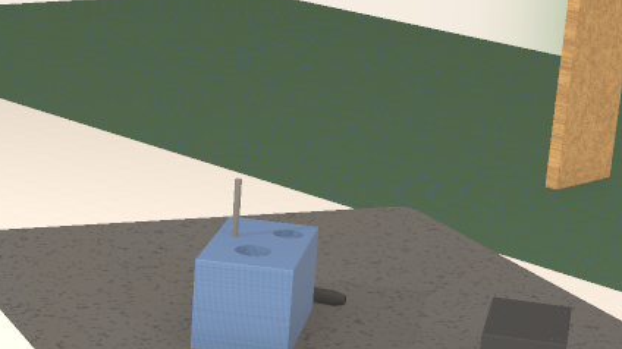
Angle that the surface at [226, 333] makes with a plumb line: 0 deg
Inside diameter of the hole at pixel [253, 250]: 0.025 meters
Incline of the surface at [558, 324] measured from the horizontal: 0 deg
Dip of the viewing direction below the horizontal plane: 14 deg
